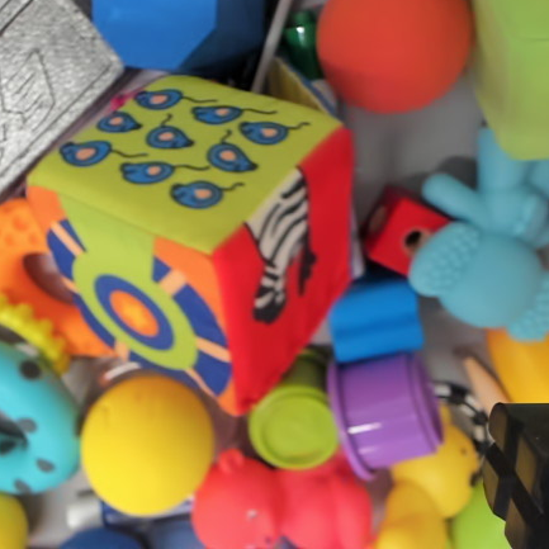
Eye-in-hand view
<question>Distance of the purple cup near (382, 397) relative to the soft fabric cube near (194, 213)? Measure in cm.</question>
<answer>15.5</answer>
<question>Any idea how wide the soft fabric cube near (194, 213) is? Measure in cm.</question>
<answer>11.0</answer>
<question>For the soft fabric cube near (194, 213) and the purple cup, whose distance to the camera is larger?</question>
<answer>purple cup</answer>
